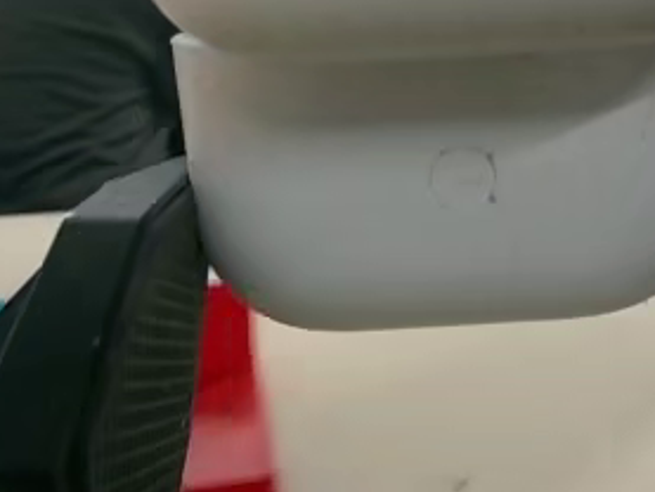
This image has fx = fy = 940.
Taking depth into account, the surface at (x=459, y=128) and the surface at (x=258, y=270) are 2.4 centimetres apart.
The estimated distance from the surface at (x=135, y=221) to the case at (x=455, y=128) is 3.0 centimetres.
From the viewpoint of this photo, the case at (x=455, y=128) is 8.3 centimetres away.
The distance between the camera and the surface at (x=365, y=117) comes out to 8.4 centimetres.
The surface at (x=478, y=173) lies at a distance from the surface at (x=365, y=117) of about 1.2 centimetres.
